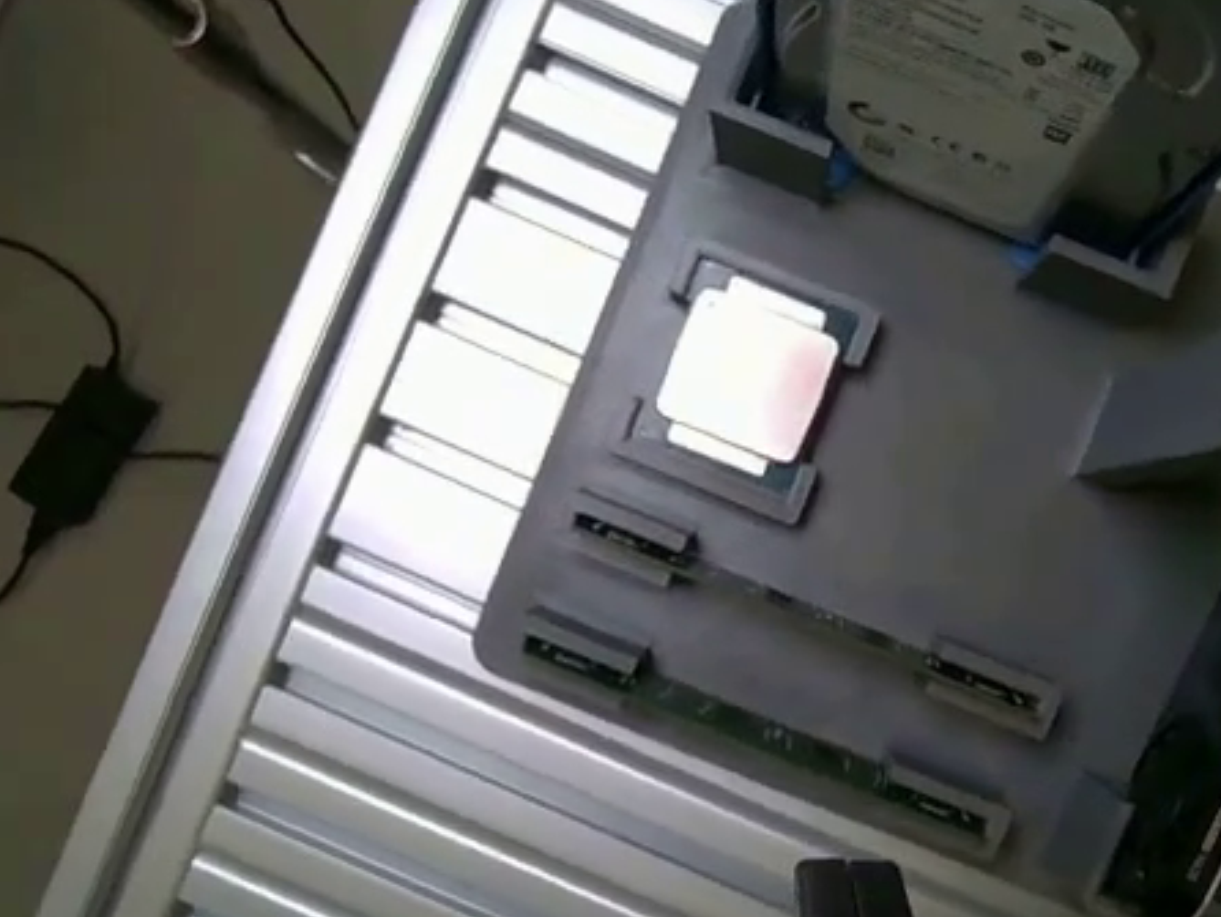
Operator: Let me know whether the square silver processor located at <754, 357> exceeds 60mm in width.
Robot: No.
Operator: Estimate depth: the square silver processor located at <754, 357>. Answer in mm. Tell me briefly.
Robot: In camera coordinates, the square silver processor located at <754, 357> has a depth of 299mm.
